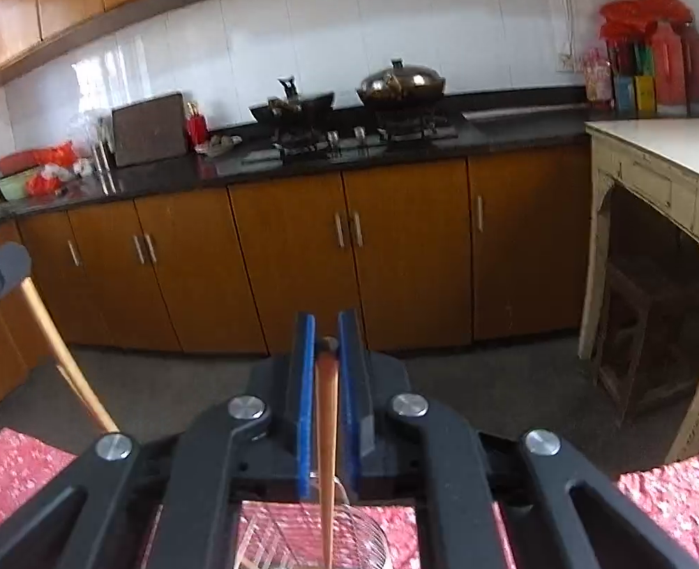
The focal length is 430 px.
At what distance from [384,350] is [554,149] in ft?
2.90

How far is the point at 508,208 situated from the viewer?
1.22m

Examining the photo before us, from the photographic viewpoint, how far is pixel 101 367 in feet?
5.38

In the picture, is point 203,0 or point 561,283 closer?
point 561,283

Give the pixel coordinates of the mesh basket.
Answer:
(356, 539)

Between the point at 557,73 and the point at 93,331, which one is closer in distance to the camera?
the point at 557,73

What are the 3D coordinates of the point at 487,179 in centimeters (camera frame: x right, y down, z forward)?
(40.7, -29.6, 118.6)

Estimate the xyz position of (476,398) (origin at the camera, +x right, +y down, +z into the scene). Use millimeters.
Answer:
(398, 367, 1280)

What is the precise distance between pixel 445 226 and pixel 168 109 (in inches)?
51.85

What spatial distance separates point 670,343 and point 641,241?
1.058ft

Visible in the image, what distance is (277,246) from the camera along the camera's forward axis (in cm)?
136.3

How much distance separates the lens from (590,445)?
3.272 ft

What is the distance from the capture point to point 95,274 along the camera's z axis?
1526mm

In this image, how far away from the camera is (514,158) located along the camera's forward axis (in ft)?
3.76

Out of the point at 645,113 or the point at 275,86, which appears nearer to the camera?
the point at 645,113

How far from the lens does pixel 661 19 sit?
1.06 m

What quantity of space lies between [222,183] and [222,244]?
0.682ft

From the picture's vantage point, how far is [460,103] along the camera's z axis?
5.203ft
